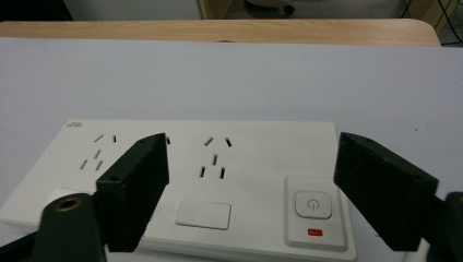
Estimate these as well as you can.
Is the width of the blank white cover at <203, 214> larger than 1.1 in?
No.
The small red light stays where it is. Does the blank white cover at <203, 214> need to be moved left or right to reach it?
Right.
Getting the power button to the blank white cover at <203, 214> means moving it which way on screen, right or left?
Left.
